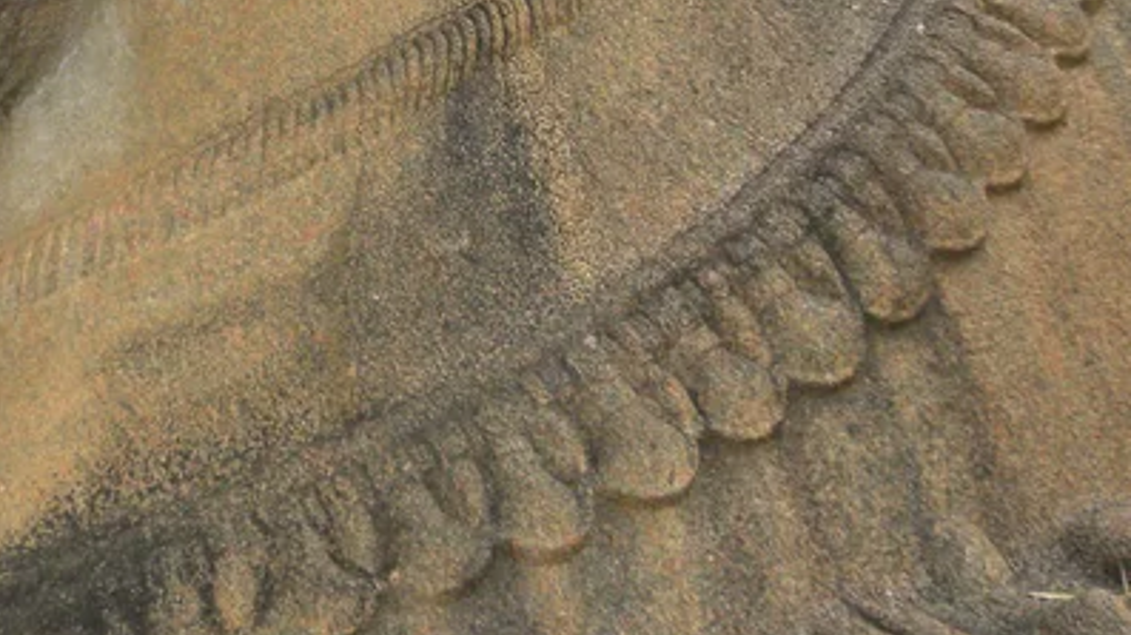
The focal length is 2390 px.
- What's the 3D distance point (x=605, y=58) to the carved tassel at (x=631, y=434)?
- 0.59m
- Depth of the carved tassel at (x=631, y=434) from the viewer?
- 3.06m
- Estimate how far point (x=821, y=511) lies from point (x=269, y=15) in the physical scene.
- 1.00m
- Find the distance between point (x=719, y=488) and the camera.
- 3.12m
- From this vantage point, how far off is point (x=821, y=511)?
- 3.13m
